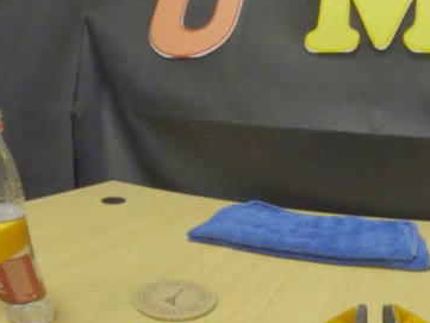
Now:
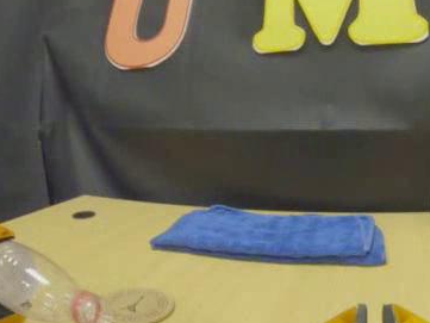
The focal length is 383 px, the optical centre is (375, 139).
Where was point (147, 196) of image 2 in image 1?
[181, 186]
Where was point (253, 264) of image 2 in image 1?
[296, 262]
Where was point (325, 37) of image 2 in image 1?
[380, 42]
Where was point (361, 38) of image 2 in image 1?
[416, 46]
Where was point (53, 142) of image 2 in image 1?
[84, 124]
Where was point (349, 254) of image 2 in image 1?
[396, 258]
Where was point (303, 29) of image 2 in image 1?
[357, 31]
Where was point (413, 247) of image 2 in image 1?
out of view
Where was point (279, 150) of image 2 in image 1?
[324, 151]
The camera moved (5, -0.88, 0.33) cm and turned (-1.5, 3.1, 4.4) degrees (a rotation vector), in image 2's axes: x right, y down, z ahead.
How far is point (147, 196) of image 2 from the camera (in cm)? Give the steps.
In image 1: (181, 186)
Lens distortion: too large to triangulate
Depth ≈ 81.0 cm
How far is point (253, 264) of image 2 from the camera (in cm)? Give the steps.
In image 1: (296, 262)
Lens distortion: too large to triangulate
Depth ≈ 49.9 cm
